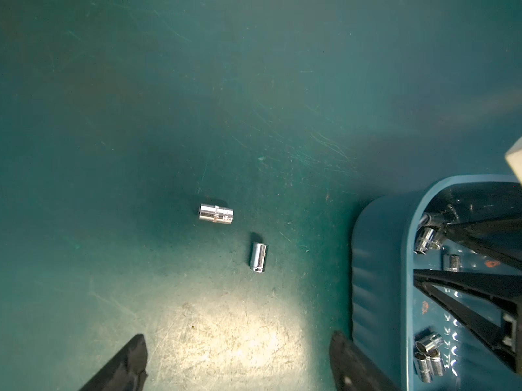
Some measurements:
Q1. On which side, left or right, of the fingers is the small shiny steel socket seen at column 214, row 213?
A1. left

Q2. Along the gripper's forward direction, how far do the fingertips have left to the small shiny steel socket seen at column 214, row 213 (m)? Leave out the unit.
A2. 0.078

